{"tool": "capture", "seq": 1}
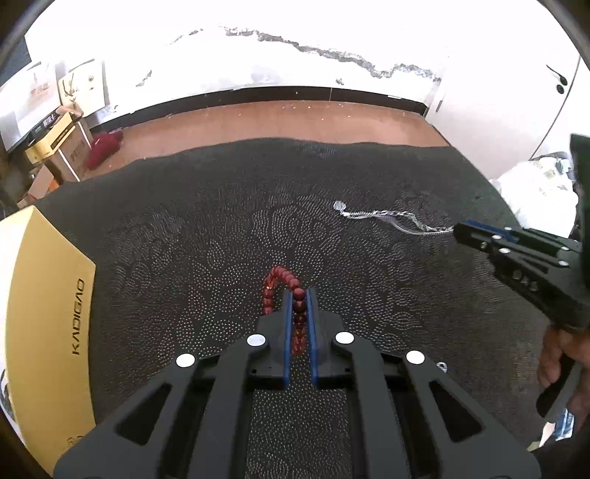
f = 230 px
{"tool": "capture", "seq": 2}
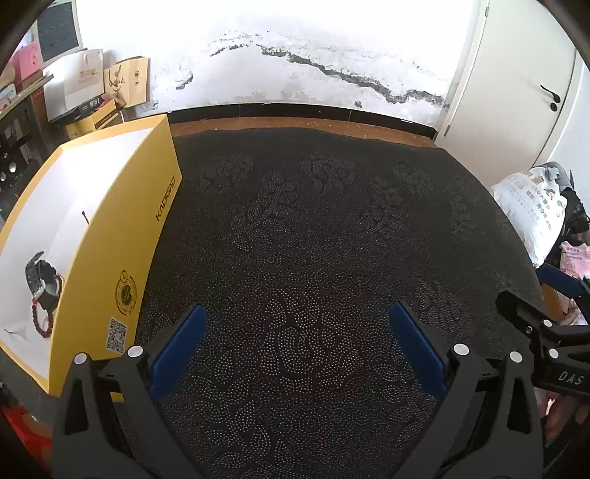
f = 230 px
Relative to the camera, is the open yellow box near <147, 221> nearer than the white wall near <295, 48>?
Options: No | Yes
Yes
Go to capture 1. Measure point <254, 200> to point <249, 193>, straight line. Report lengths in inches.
0.5 inches.
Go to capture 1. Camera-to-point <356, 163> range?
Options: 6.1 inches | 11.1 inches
11.1 inches
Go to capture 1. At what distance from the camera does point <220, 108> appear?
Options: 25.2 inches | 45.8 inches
45.8 inches
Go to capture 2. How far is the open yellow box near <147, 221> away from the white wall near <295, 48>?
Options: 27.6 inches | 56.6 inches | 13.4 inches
56.6 inches
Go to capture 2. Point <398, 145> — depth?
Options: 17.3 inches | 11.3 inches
17.3 inches
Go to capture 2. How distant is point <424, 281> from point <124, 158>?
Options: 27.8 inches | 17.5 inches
17.5 inches
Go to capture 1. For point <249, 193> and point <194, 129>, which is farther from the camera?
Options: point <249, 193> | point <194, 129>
point <194, 129>
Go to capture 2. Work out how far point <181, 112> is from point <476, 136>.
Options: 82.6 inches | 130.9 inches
82.6 inches
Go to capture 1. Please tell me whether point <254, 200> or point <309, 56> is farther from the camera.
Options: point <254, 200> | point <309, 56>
point <309, 56>
